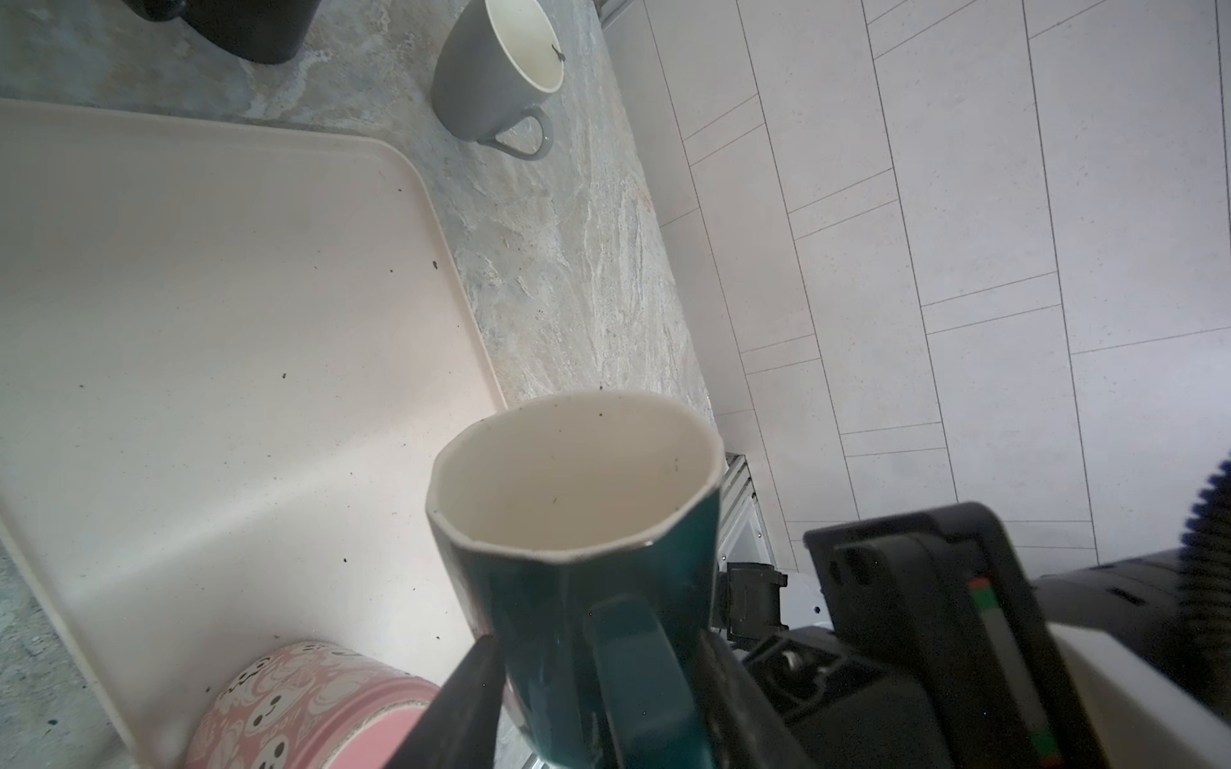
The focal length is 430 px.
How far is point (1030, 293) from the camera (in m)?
0.53
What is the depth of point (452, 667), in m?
0.33
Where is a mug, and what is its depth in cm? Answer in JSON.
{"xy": [502, 59], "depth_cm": 32.2}
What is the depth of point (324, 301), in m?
0.29
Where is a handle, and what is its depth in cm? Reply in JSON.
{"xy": [660, 735], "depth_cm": 6.8}
